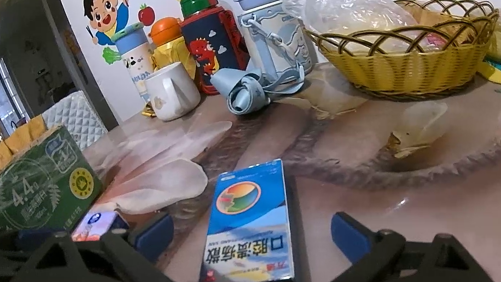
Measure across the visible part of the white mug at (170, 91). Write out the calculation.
Real span ≈ 8.3 cm
Edge pixels: (150, 102), (193, 81)
Apparent span = √((193 − 150)² + (102 − 81)²) = 48 px
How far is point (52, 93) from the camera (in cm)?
327.7
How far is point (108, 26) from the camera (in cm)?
60.6
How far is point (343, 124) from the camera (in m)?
0.258
